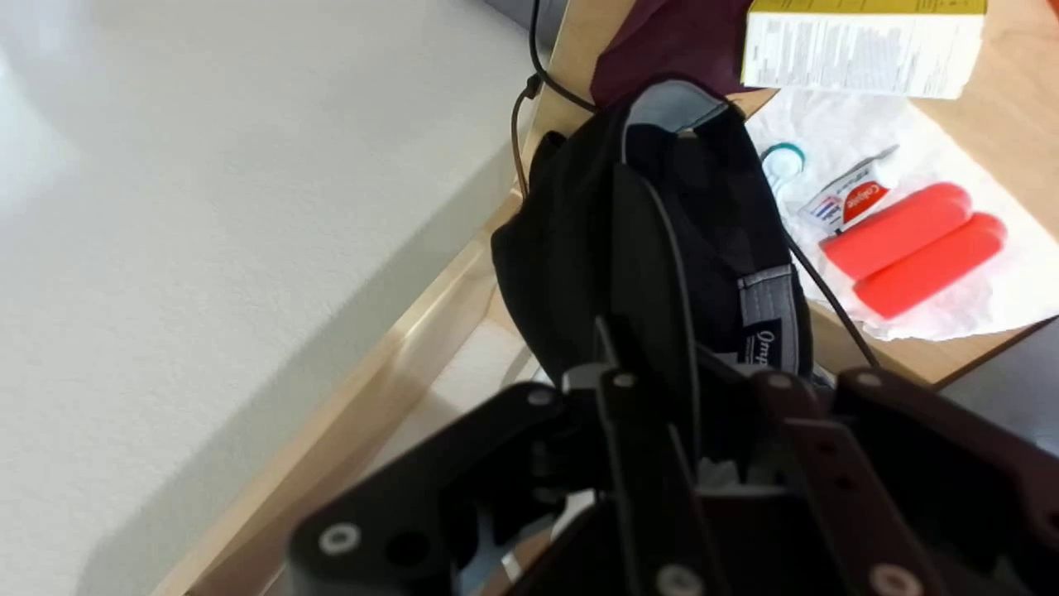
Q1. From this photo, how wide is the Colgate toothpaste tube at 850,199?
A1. ~3.5 cm.

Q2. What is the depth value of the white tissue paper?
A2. ~45.6 cm.

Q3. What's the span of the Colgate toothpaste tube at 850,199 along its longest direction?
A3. ~8.3 cm.

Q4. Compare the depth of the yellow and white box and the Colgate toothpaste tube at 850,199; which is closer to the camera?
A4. The yellow and white box.

